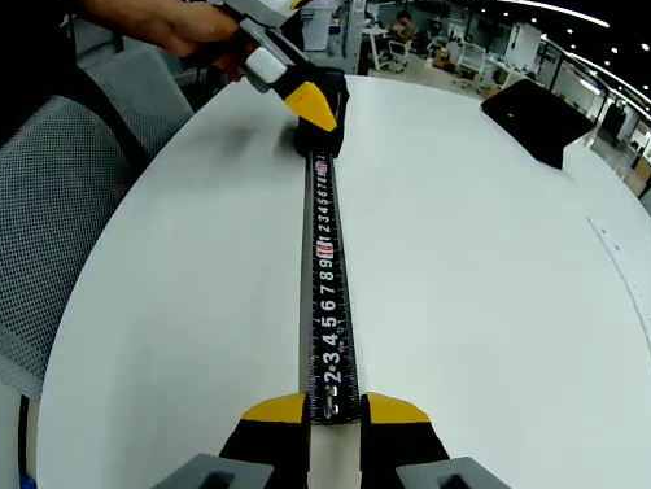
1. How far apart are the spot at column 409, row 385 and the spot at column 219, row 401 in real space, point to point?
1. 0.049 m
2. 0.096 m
2.
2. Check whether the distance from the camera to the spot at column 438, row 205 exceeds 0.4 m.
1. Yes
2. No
2.
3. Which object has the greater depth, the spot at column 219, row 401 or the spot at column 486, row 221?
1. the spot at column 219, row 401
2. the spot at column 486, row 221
2.
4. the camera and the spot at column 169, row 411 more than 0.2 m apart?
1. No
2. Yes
1.
